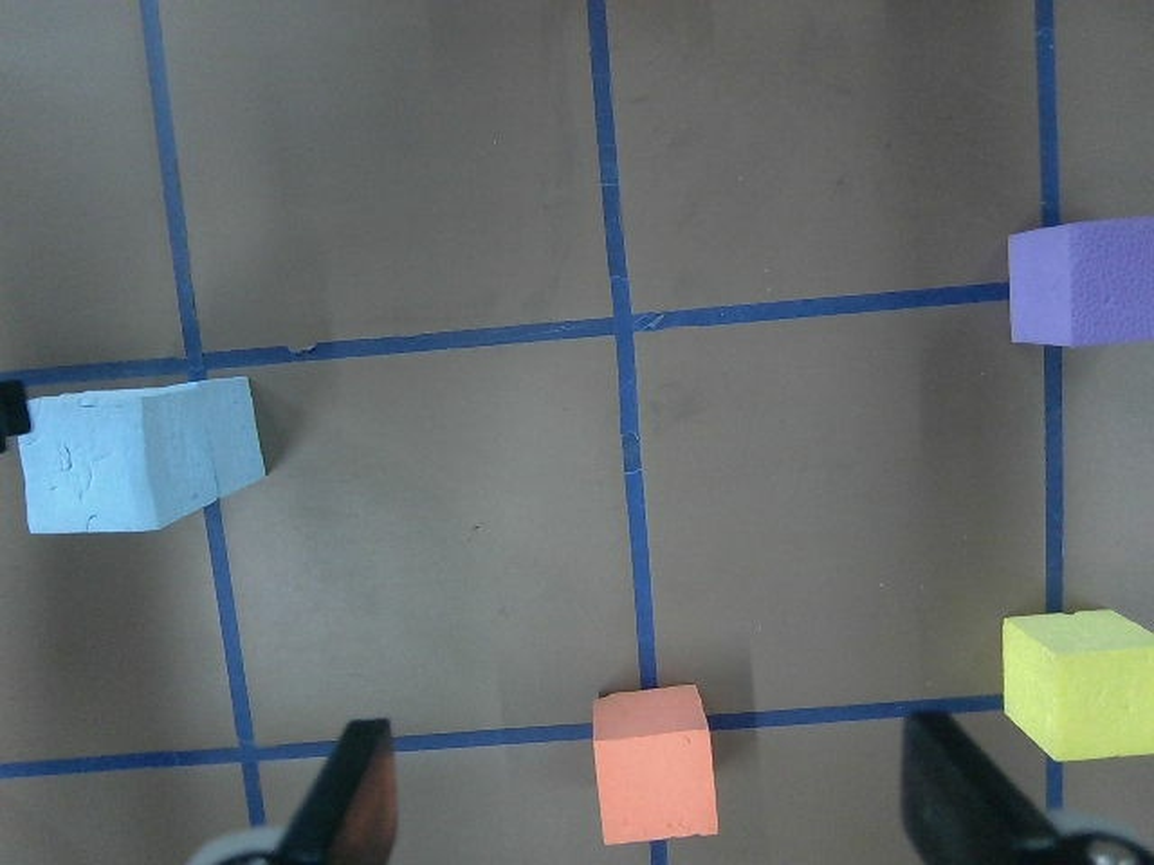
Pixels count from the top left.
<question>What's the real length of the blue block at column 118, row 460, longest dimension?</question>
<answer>11.9 cm</answer>
